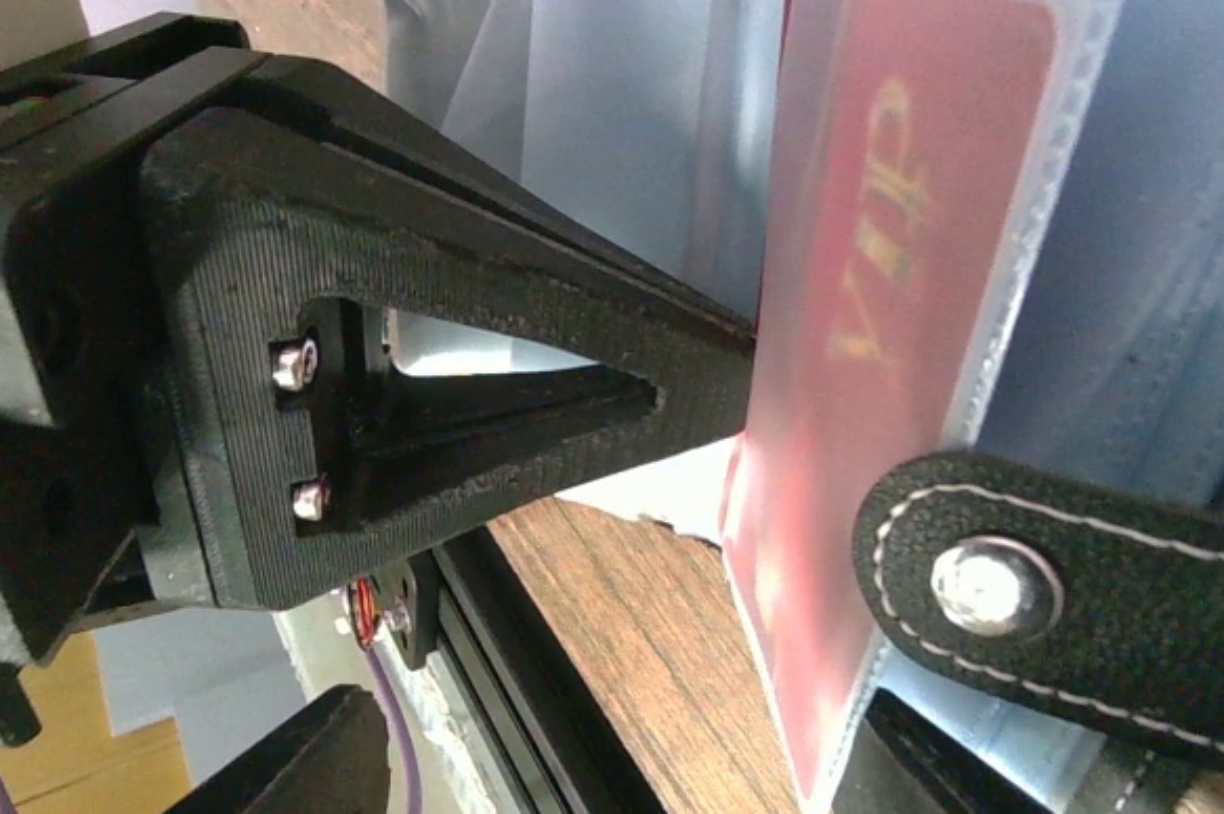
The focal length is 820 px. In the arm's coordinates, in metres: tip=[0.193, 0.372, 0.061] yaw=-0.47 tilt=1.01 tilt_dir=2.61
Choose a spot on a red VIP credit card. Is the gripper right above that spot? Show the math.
Red VIP credit card: pixel (910, 87)
Spot straight below the gripper: (784, 656)
Error right in the image ≈ 0.012 m
Error up in the image ≈ 0.070 m
Image right, in the arm's axes = (cos(yaw), sin(yaw)) = (cos(-0.47), sin(-0.47)) = (0.892, -0.453)
Image up, in the arm's axes = (-sin(yaw), cos(yaw)) = (0.453, 0.892)
Move = error right * image right + error up * image up = 0.012 * (0.892, -0.453) + 0.070 * (0.453, 0.892) = (0.042, 0.057) m
Target = tip + move = (0.193, 0.372) + (0.042, 0.057) = (0.235, 0.429) m
Distance to move = sqrt(0.042^2 + 0.057^2) = 0.071 m
Lined up (within 0.02 m)? 0.071 >= 0.02, so no
